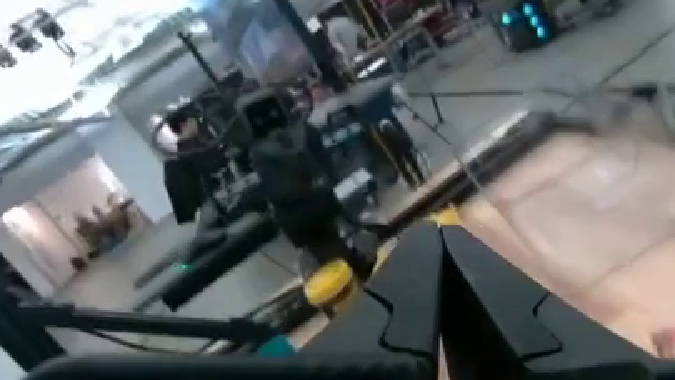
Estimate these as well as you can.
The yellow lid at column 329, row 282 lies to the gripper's left.
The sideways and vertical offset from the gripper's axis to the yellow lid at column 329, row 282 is 6.9 cm left and 23.6 cm down.
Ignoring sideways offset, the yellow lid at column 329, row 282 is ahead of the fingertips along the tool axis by 34.0 cm.
